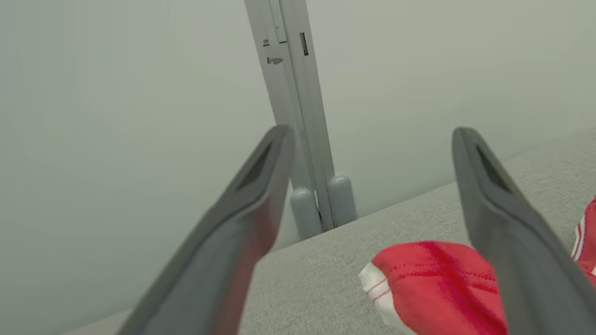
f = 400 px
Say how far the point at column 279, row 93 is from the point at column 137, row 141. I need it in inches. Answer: 8.0 inches.
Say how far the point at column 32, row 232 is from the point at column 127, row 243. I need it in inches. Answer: 4.8 inches.
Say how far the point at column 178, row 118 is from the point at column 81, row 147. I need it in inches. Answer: 4.9 inches.
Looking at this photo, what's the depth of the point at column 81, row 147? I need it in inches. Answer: 22.0 inches.
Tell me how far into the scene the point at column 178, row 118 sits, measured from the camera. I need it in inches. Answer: 22.5 inches.
